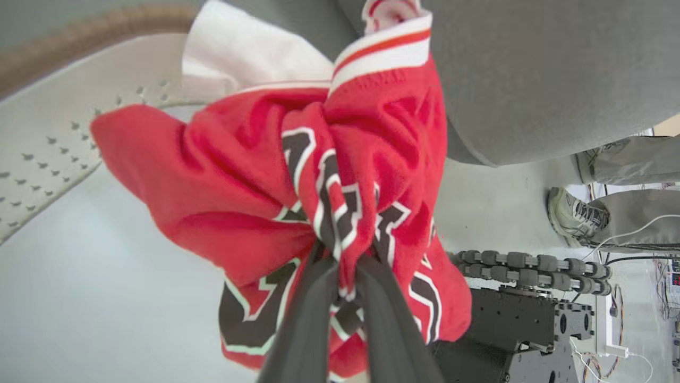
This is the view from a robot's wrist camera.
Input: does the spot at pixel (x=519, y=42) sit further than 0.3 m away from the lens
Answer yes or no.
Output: No
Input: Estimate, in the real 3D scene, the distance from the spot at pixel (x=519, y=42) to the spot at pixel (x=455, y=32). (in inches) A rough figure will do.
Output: They're about 2 in apart.
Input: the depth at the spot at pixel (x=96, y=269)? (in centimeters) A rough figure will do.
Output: That's 17 cm.
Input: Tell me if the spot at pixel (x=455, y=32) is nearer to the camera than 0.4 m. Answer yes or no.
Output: Yes
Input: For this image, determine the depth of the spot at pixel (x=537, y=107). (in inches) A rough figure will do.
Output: That's 10 in.
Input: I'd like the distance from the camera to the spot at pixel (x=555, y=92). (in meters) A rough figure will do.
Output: 0.23 m.
